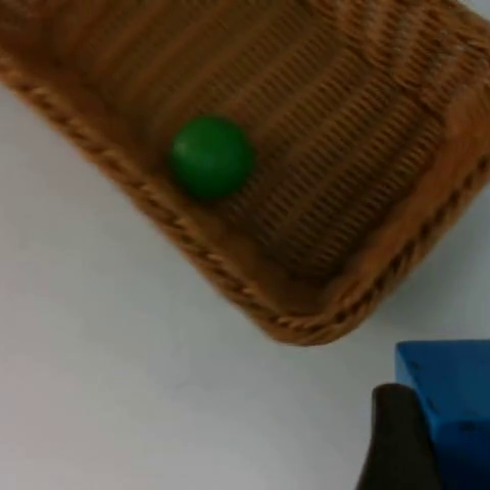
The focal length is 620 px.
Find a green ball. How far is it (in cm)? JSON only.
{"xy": [210, 156], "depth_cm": 32.0}
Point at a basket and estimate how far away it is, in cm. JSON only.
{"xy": [320, 323], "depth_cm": 28.5}
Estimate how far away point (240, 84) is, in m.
0.370
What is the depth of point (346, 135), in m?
0.364
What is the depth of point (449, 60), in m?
0.344
